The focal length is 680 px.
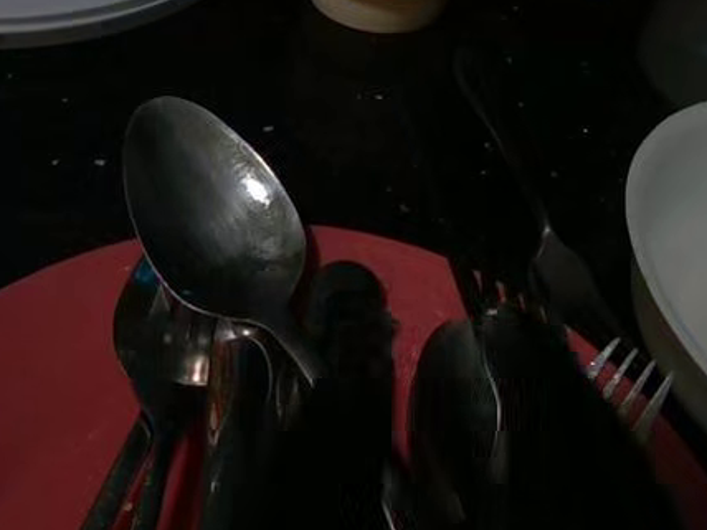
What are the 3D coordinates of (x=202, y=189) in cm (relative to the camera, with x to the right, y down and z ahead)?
(-4.2, -2.1, 19.1)

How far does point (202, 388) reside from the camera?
0.530 feet

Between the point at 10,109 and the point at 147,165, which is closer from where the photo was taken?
the point at 147,165

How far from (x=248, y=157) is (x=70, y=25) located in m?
0.129

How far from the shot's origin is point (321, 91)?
29.0 cm

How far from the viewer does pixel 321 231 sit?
200 mm

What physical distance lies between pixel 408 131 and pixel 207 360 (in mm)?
150

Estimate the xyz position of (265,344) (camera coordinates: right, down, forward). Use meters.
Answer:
(-0.020, 0.018, 0.157)

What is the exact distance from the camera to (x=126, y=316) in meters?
0.171

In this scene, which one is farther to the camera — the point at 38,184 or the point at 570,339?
the point at 38,184

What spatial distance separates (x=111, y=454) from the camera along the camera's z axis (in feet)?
0.537

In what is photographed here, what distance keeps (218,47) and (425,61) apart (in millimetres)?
93

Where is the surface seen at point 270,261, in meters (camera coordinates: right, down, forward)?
(-0.022, -0.001, 0.181)

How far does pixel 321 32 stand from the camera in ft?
1.041

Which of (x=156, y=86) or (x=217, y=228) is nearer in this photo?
(x=217, y=228)

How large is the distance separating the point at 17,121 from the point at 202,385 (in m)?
0.153

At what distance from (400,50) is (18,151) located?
167 mm

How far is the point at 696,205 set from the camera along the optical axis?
237 mm

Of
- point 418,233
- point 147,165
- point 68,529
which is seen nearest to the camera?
point 68,529

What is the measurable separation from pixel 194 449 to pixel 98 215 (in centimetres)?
10.6

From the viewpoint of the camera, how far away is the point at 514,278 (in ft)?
0.752

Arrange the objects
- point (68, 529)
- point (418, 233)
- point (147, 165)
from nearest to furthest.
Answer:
1. point (68, 529)
2. point (147, 165)
3. point (418, 233)

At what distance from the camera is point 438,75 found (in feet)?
1.005
